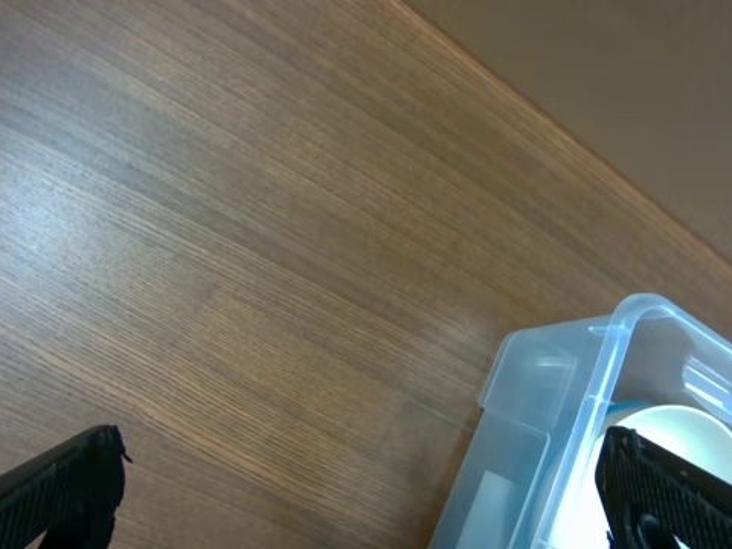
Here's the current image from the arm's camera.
Question: Would a move to the left bring the gripper in line with the container at (639, 356)?
Answer: no

Question: How far ahead, along the approach direction, is the container at (639, 356) from the gripper fingers (millimeters)? No need to be exact.
Answer: 208 mm

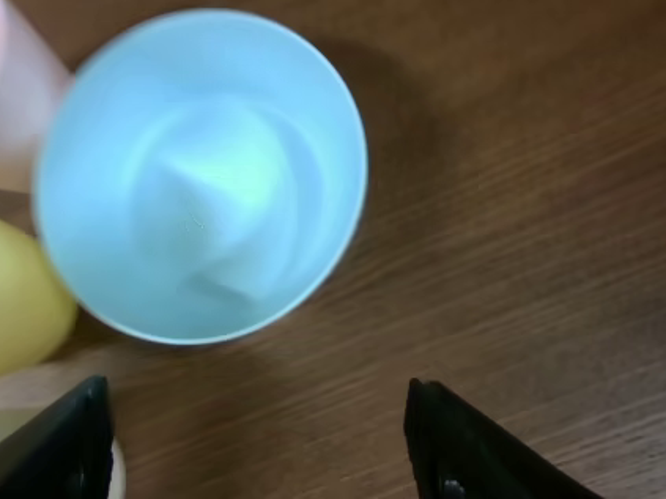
Question: Would a move to the left bring the gripper in line with the blue bowl at (202, 178)?
Answer: yes

Question: How far ahead, along the approach direction, is the blue bowl at (202, 178) from the gripper fingers (millimeters)? No need to be exact.
Answer: 139 mm

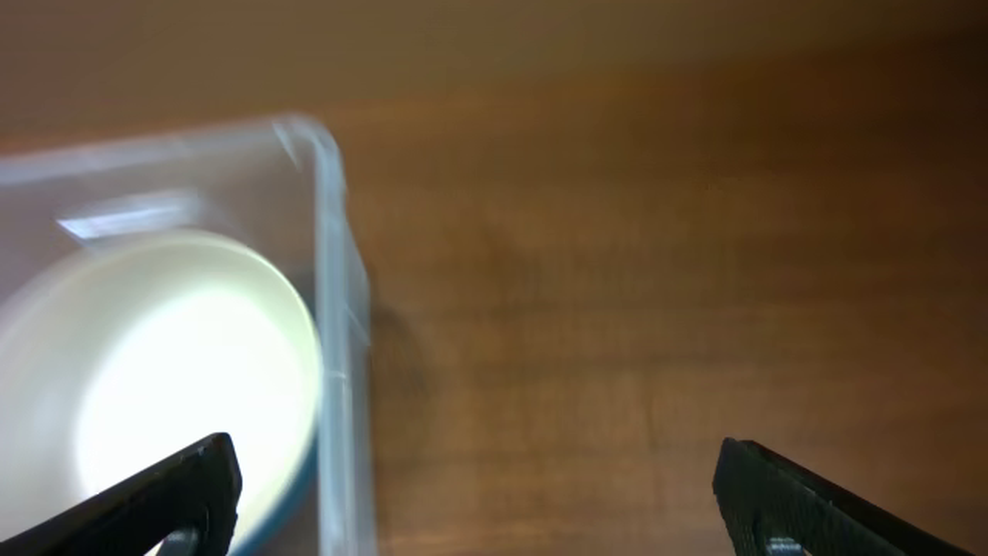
Question: Would a move to the left bring the gripper in line with the container at (241, 183)?
Answer: yes

Question: How far ahead, along the approach direction, is the container at (241, 183) from the gripper fingers (millimeters)? No need to be exact.
Answer: 225 mm

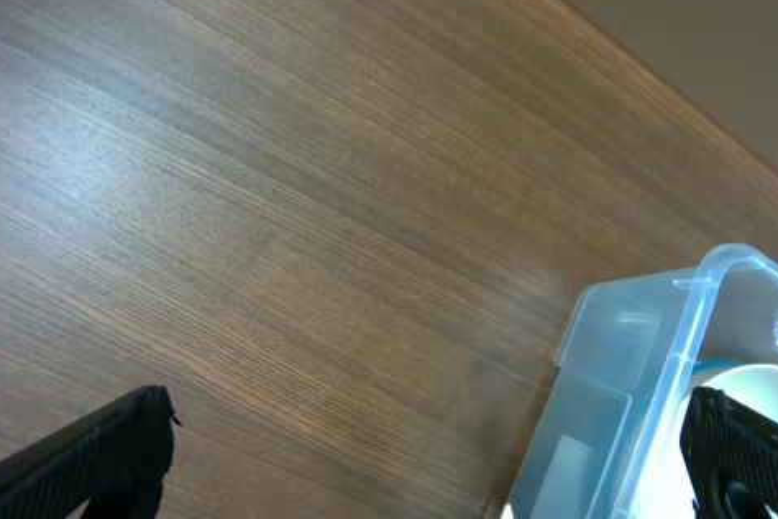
Question: Would a move to the left bring the gripper in line with the container at (727, 312)?
Answer: no

Question: How far ahead, along the approach direction, is the container at (727, 312) from the gripper fingers (millimeters)? No need to be exact.
Answer: 210 mm

